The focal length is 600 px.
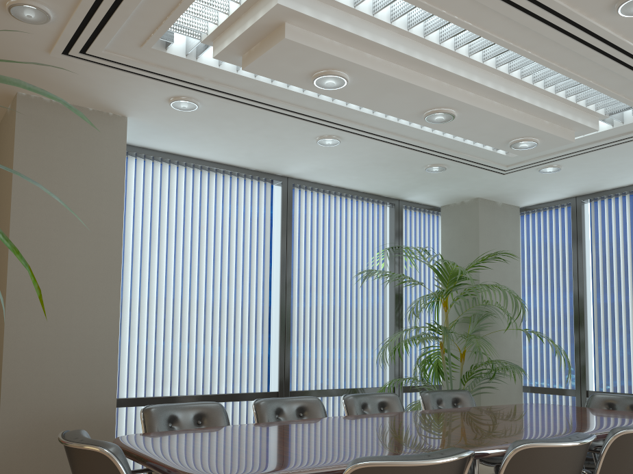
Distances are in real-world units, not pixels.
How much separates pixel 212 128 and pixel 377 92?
172cm

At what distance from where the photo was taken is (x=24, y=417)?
13.4 feet

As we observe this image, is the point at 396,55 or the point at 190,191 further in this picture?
the point at 190,191

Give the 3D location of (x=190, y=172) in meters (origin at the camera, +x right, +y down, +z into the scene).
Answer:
(-1.23, -0.63, 5.96)

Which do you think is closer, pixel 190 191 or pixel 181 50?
pixel 181 50

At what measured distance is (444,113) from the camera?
13.7 ft

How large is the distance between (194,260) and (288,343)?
1300 mm

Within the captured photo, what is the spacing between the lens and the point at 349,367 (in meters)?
6.78

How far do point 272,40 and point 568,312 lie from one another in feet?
17.7

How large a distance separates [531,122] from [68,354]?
3749 mm

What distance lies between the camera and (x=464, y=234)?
24.2 feet

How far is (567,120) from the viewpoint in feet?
15.0

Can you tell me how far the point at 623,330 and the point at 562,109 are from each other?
130 inches

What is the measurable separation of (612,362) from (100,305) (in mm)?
5494

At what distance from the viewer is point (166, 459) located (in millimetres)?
2611

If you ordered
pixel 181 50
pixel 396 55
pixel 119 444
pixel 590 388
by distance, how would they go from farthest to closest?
1. pixel 590 388
2. pixel 181 50
3. pixel 396 55
4. pixel 119 444

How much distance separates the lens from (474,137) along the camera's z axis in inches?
185

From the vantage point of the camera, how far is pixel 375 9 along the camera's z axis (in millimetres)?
3377

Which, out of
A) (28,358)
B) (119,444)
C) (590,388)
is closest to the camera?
(119,444)

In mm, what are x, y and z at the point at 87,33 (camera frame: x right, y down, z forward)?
(-1307, -1157, 3562)

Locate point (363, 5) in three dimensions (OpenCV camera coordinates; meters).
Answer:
(0.25, -1.23, 3.36)

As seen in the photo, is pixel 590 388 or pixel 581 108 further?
pixel 590 388

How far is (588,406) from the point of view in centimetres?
538
